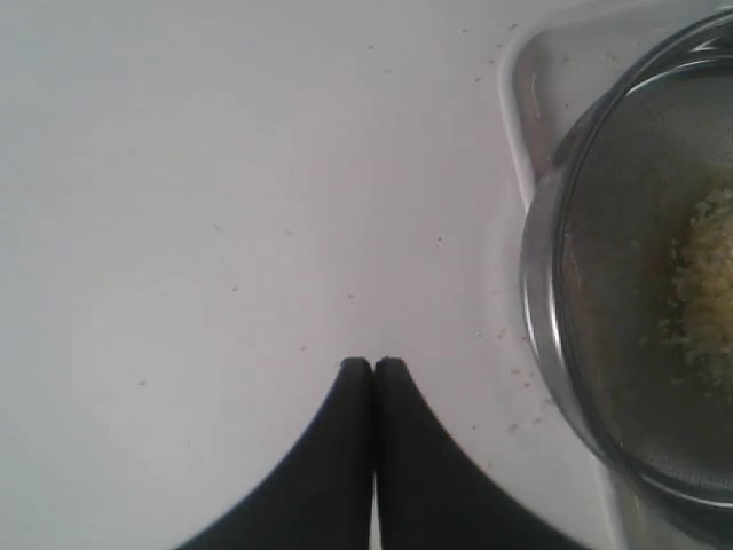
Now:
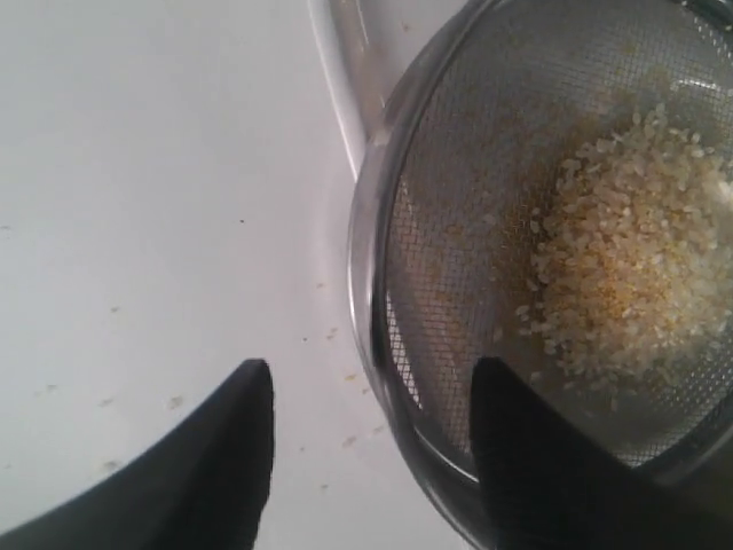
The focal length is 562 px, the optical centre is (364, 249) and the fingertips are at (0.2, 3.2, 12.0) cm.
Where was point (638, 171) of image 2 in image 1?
out of view
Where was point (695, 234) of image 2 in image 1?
out of view
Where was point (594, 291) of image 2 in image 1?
[728, 309]
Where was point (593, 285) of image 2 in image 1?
[726, 304]
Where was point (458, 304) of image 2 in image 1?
[608, 315]
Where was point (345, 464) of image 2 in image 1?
[510, 446]
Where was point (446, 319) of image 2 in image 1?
[594, 328]
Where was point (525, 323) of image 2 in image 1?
[666, 334]
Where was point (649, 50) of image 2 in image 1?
out of view
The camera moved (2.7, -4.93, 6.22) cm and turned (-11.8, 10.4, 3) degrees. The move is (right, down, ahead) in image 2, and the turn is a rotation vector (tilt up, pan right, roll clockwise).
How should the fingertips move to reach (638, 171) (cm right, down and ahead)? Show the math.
Match in image 1: out of view, so can't triangulate
Estimated depth: about 20.2 cm
Right of the camera = (x - centre x) * depth / focal length = (638 - 364) * 20.2 / 562 = 9.8 cm
Down from the camera = (y - centre y) * depth / focal length = (171 - 249) * 20.2 / 562 = -2.8 cm
From the fingertips = (right, down, depth) - fingertips = (9.8, -2.8, 20.2) - (0.2, 3.2, 12.0) = (9.6, -6.0, 8.2) cm
Is that point where the fingertips would close? no
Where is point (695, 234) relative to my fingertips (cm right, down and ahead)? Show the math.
Match in image 1: out of view, so can't triangulate
Estimated depth: about 20.8 cm
Right of the camera: about 12.1 cm
Down from the camera: about -0.6 cm
From the fingertips = (right, down, depth) - fingertips = (12.1, -0.6, 20.8) - (0.2, 3.2, 12.0) = (11.9, -3.8, 8.8) cm
Is that point where the fingertips would close? no
